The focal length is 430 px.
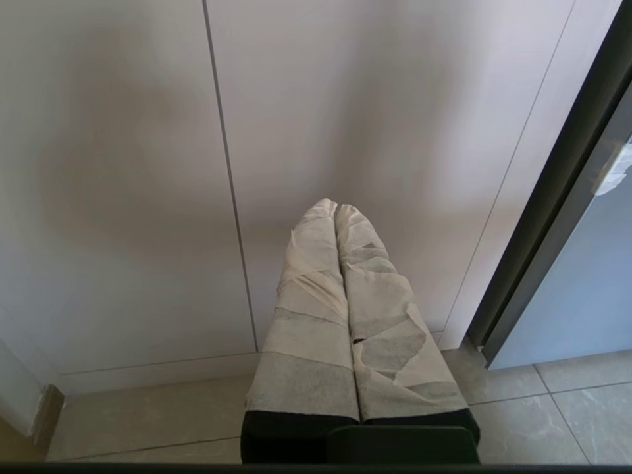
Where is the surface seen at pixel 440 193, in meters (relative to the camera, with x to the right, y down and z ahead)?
(0.208, -0.074, 0.753)

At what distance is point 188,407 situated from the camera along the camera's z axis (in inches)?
39.81

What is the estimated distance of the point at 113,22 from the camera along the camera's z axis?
0.471 meters

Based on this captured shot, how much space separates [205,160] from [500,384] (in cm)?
91.2

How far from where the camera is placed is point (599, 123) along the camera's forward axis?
0.674m

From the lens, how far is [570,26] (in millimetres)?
581

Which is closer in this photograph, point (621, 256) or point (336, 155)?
point (336, 155)

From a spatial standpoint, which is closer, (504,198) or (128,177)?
(128,177)

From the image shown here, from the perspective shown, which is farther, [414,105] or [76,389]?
[76,389]

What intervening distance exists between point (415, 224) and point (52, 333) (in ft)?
2.380

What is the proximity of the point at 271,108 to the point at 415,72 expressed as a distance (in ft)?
0.645

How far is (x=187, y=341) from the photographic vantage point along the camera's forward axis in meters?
0.927

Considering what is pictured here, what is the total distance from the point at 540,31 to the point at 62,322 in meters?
0.918

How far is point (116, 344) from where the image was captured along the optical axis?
0.890 metres

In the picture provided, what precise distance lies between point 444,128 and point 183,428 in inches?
33.23

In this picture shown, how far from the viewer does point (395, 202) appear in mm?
747

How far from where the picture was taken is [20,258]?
67.5cm

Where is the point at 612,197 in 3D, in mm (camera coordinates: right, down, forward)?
(467, -63, 708)

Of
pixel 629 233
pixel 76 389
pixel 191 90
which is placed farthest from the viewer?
pixel 76 389

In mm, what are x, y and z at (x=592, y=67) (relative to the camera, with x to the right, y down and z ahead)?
(405, -249, 658)

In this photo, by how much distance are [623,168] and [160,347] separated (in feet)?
2.956

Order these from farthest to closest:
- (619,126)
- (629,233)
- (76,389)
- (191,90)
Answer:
(76,389) > (629,233) > (619,126) > (191,90)

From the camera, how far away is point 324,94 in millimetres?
581
